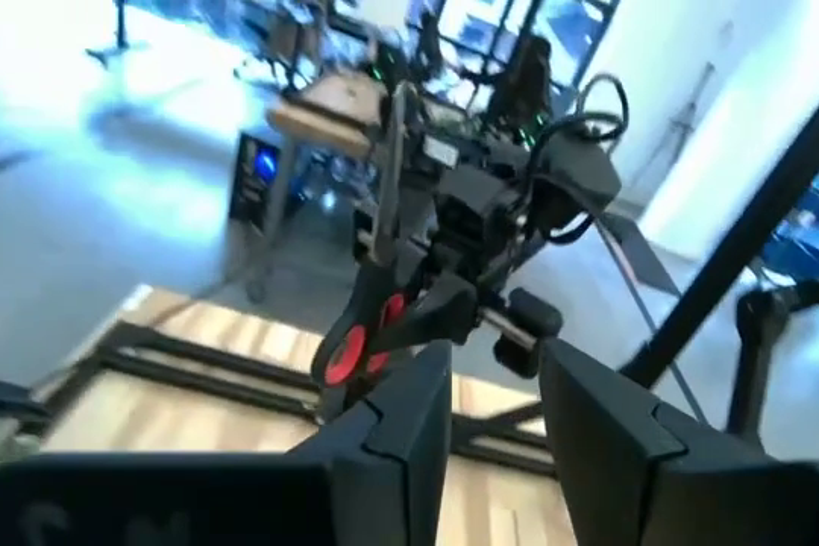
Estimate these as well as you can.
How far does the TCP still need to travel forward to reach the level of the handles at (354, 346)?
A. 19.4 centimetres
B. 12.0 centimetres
A.
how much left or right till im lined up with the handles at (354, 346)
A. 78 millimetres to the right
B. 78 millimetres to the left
B.
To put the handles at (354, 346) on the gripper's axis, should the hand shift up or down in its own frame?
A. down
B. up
A.
